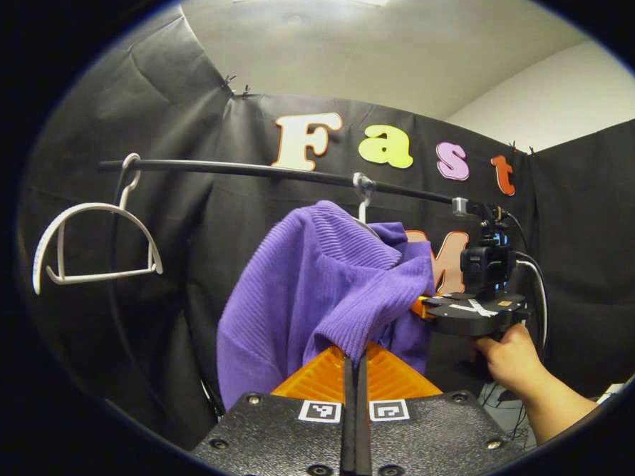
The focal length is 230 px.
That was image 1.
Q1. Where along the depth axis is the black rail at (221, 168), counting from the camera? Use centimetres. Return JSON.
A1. {"result_cm": 27.2}

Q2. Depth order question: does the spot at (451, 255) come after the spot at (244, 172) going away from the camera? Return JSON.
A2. {"result": true}

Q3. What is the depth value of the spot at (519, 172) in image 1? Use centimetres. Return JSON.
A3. {"result_cm": 80.9}

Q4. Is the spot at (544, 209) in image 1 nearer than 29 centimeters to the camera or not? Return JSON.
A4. {"result": false}

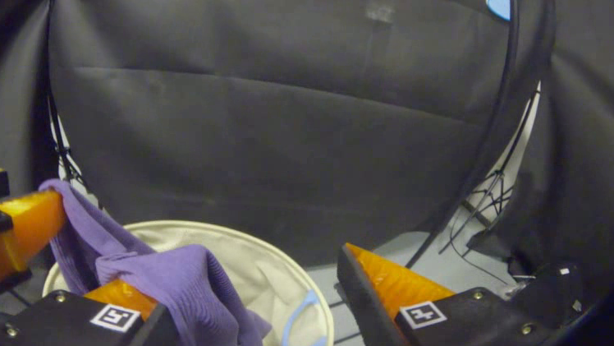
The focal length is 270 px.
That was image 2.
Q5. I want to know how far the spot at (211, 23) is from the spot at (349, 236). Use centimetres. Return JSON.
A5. {"result_cm": 80.4}

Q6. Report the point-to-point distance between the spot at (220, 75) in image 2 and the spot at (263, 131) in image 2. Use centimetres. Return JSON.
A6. {"result_cm": 17.6}

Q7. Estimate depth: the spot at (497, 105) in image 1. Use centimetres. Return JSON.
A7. {"result_cm": 117.5}

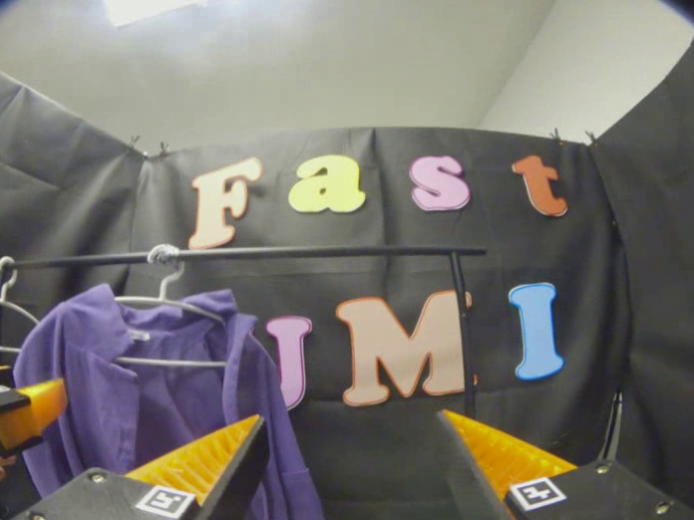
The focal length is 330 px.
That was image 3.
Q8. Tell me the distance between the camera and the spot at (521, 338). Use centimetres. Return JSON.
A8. {"result_cm": 72.0}

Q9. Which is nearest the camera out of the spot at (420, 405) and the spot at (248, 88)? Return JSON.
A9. {"result": "spot at (420, 405)"}

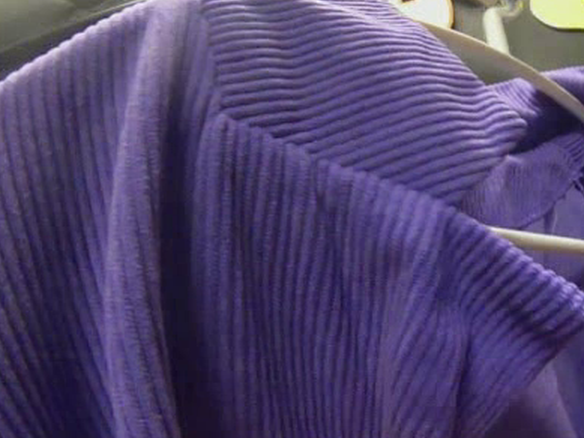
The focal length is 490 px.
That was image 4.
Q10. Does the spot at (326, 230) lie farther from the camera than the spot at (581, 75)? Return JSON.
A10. {"result": false}

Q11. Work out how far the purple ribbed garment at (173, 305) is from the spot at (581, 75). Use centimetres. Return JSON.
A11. {"result_cm": 21.2}

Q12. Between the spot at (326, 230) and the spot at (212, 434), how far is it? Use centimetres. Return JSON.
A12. {"result_cm": 7.0}

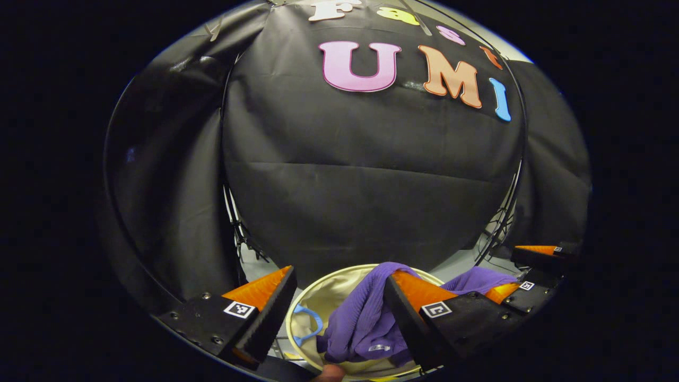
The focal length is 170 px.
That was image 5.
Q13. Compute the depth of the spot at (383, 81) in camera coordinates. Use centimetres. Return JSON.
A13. {"result_cm": 41.6}

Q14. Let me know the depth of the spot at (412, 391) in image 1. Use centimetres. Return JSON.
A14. {"result_cm": 7.5}

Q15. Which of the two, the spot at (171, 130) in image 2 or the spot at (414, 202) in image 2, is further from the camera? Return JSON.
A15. {"result": "spot at (414, 202) in image 2"}

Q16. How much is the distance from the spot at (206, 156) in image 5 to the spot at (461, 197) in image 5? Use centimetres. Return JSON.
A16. {"result_cm": 93.2}

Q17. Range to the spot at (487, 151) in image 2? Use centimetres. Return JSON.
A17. {"result_cm": 74.1}

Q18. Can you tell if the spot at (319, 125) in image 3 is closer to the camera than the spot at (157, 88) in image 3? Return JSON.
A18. {"result": false}

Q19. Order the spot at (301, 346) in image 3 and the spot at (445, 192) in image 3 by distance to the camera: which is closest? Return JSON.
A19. {"result": "spot at (301, 346) in image 3"}

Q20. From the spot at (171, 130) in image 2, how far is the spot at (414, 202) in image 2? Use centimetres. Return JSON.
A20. {"result_cm": 75.8}

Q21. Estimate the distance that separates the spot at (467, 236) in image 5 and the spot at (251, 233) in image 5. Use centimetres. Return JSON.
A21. {"result_cm": 99.8}

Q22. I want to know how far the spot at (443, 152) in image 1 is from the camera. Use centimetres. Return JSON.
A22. {"result_cm": 81.3}

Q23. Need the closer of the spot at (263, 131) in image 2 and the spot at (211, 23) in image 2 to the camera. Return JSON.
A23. {"result": "spot at (211, 23) in image 2"}

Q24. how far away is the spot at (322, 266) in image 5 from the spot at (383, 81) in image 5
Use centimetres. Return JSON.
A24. {"result_cm": 85.2}

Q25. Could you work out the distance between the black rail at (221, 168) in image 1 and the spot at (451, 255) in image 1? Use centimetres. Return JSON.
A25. {"result_cm": 78.4}

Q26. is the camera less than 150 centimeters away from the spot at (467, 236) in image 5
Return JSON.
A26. {"result": true}

